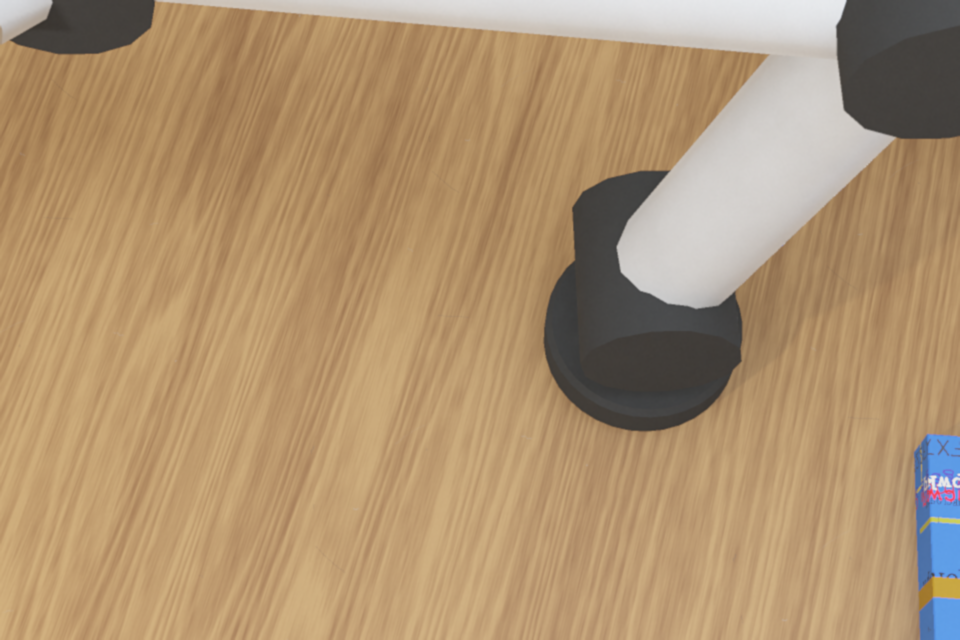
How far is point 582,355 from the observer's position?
1092mm

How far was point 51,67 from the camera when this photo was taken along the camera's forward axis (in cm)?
128.4

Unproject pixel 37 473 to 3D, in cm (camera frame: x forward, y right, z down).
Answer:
(116.1, -28.9, 10.0)

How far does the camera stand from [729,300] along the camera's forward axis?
1.085 meters

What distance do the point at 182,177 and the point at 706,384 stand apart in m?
0.395

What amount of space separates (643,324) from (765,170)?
16.3cm

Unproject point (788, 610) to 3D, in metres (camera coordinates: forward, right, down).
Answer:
(1.135, 0.197, 0.185)

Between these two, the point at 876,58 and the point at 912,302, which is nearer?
the point at 876,58

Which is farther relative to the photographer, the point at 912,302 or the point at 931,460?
the point at 912,302

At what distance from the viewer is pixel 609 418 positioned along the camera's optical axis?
1168 mm

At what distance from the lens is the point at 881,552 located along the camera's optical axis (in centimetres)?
115.2

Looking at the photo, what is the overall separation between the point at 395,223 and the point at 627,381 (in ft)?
0.716

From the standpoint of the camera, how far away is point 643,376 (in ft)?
3.667

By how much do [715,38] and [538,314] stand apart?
39.8 centimetres

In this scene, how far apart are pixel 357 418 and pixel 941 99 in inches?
19.62

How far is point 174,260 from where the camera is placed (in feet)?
4.017

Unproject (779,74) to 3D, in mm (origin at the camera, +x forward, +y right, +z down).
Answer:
(889, 150, -123)

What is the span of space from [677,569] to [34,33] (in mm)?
517

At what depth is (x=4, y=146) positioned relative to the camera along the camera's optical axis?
4.125ft

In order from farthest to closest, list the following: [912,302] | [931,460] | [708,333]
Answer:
[912,302] → [931,460] → [708,333]

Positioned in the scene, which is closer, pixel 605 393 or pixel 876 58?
pixel 876 58

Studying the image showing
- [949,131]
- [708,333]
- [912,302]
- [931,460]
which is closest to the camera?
[949,131]

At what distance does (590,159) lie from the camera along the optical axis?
1263 millimetres
